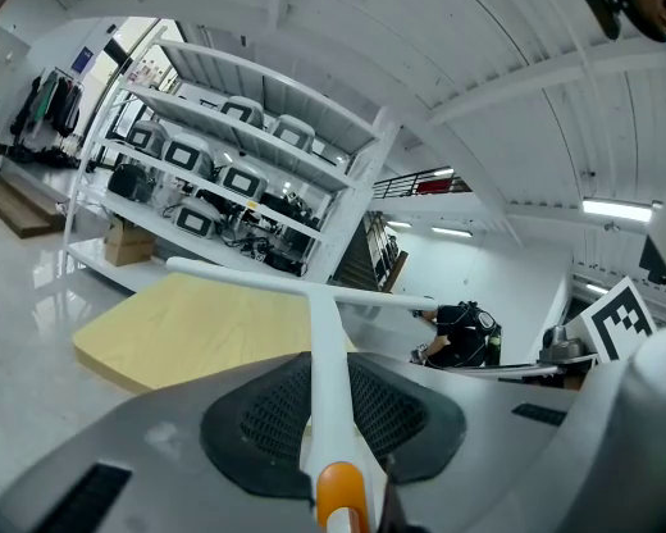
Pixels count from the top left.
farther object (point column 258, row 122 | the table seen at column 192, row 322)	point column 258, row 122
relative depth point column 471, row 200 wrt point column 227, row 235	1.51 m
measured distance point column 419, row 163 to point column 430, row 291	3.54 m
